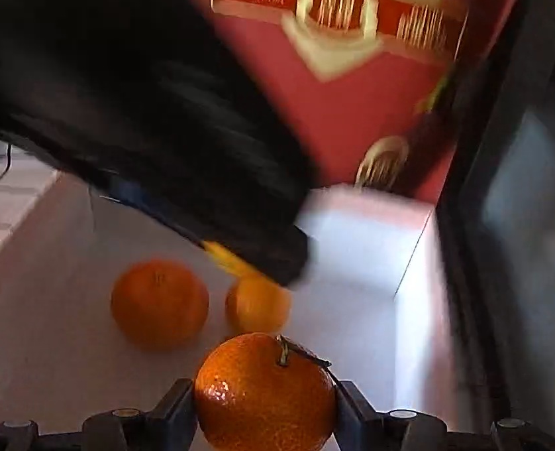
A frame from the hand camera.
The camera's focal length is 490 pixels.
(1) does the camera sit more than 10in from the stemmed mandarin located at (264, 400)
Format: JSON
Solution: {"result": false}
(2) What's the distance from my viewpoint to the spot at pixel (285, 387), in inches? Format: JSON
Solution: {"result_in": 4.6}
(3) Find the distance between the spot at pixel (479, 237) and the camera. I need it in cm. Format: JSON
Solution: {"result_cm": 28.2}
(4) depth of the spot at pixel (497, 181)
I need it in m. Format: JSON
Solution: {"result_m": 0.272}
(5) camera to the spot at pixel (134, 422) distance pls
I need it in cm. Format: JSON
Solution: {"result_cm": 9.2}
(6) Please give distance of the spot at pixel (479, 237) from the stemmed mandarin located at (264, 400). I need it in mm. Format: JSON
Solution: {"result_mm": 213}
